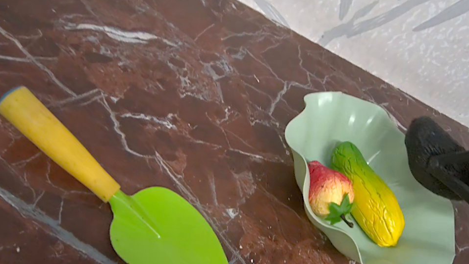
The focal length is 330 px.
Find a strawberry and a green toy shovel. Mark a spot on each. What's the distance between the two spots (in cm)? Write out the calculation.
Strawberry: at (329, 185), depth ~ 34.5 cm
Green toy shovel: at (162, 236), depth ~ 27.8 cm
Offset across the image ~ 16.2 cm
Depth offset = 34.5 - 27.8 = 6.7 cm
Distance = sqrt(offset across the image**2 + depth offset**2) = sqrt(16.2**2 + 6.7**2) = 17.5 cm
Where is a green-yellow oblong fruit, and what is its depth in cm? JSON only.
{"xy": [378, 216], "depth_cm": 37.1}
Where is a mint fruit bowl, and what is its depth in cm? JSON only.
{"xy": [339, 118], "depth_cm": 42.0}
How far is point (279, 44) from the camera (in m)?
0.526
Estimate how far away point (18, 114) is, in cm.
24.0
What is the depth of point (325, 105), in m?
0.398
